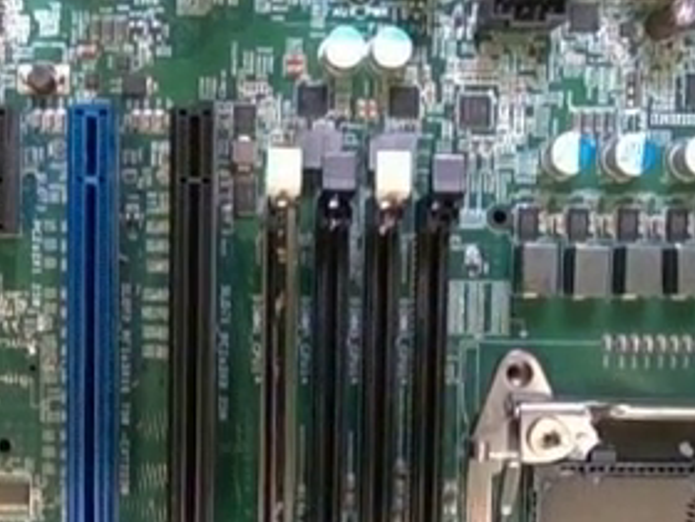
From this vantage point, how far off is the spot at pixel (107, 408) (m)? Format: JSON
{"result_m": 0.196}

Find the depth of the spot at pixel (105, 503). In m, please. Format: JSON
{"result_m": 0.193}

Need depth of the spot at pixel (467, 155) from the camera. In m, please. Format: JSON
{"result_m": 0.209}

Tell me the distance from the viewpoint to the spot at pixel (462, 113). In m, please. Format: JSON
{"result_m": 0.209}

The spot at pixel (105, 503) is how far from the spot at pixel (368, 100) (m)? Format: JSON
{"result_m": 0.099}

